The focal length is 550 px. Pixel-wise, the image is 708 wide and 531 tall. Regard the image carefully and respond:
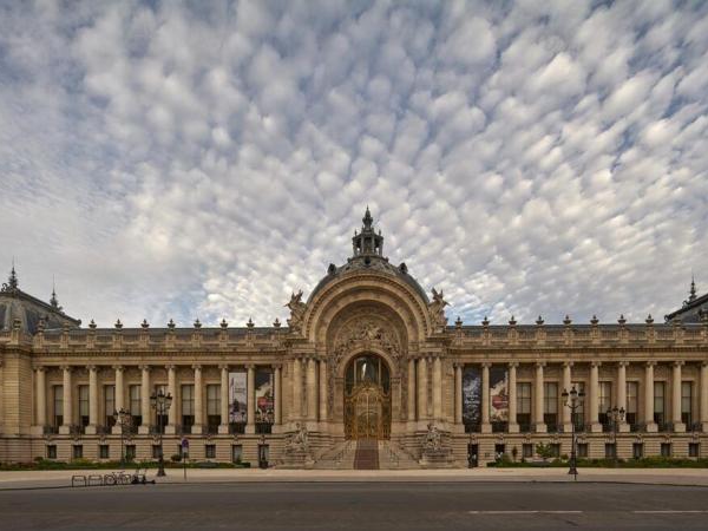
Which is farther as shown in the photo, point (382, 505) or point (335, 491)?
point (335, 491)

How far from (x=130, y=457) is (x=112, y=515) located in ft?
129

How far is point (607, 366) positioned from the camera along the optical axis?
187ft

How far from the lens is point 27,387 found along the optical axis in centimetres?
5836

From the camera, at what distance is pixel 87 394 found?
6023cm

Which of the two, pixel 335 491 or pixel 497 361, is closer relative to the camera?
pixel 335 491

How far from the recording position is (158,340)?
59.7 metres

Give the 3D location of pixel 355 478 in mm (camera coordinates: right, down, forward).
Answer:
(132, 13841, 35940)

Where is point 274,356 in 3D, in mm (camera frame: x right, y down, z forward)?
(-8260, 9544, 57855)

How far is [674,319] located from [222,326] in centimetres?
5185

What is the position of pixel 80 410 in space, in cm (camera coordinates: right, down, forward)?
(-2924, 1552, 6012)

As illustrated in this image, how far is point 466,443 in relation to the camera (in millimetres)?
55527

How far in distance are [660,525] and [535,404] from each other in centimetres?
4064

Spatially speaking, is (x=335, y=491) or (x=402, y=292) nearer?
(x=335, y=491)

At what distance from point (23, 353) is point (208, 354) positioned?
739 inches

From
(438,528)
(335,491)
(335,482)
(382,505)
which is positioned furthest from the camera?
(335,482)

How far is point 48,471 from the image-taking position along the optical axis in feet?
156

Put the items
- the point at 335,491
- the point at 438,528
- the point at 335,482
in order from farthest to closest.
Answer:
the point at 335,482, the point at 335,491, the point at 438,528

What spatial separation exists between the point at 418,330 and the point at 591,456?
21279mm

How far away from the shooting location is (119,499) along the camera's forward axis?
2589 centimetres

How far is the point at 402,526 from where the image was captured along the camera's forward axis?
57.2ft

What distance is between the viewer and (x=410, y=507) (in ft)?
70.6

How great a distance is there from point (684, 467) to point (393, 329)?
2815cm
